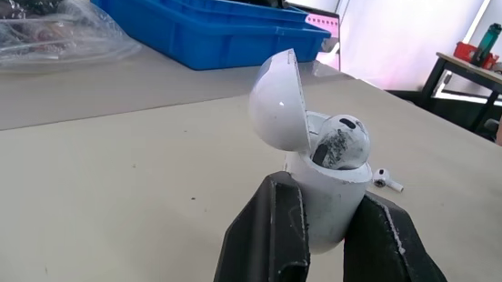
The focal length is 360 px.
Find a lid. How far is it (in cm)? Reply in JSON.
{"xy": [277, 114], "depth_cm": 7.2}
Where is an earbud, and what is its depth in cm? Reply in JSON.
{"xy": [342, 146], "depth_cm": 7.9}
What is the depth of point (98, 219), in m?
0.195
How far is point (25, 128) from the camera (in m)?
0.248
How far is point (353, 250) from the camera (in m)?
0.086
